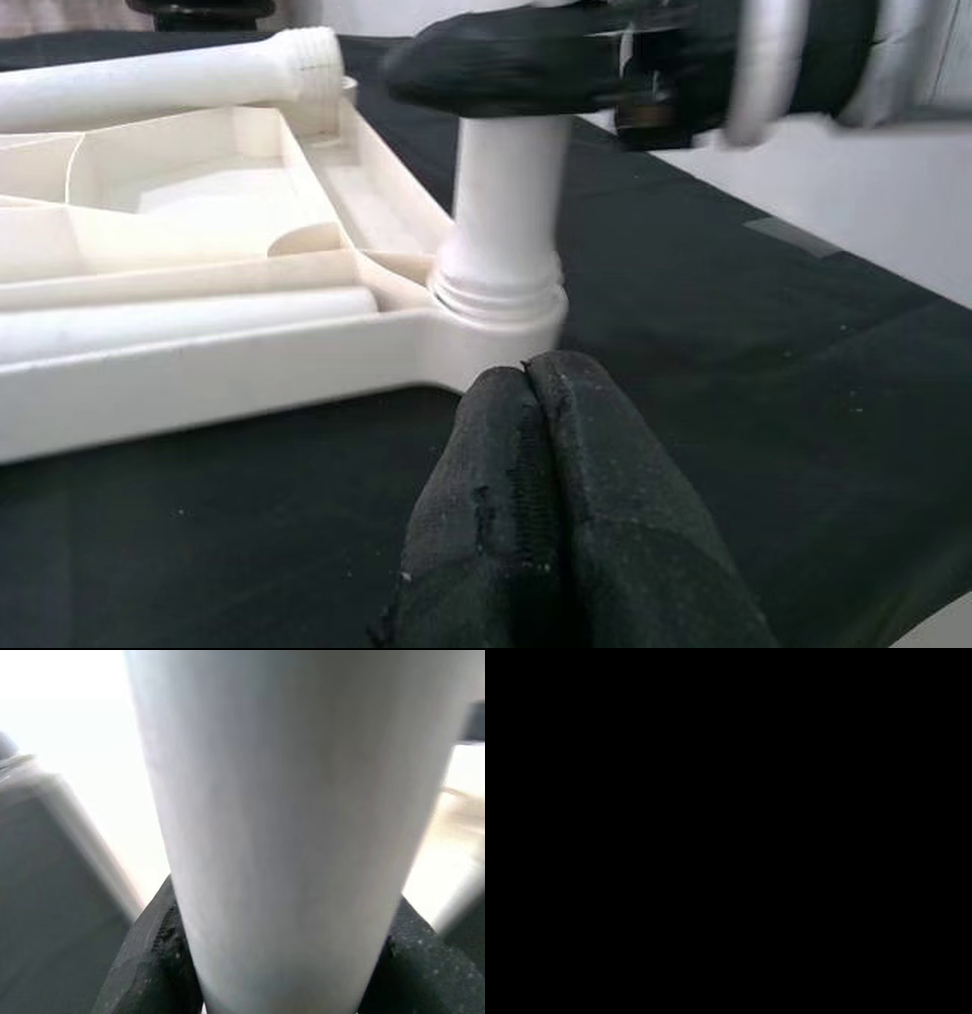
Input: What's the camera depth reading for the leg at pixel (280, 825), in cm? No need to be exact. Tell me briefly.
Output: Close to 5cm.
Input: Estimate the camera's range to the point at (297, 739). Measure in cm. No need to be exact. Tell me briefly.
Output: About 4cm.
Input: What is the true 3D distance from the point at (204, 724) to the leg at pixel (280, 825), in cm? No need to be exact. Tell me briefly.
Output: Around 2cm, point to point.
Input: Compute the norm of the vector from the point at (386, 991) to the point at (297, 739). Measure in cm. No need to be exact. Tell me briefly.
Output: I get 5cm.
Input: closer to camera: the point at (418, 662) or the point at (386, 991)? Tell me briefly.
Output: I'd say the point at (418, 662).
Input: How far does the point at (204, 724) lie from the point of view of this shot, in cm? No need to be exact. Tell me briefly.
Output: It's about 4cm away.
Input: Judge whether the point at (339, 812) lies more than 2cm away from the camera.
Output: yes
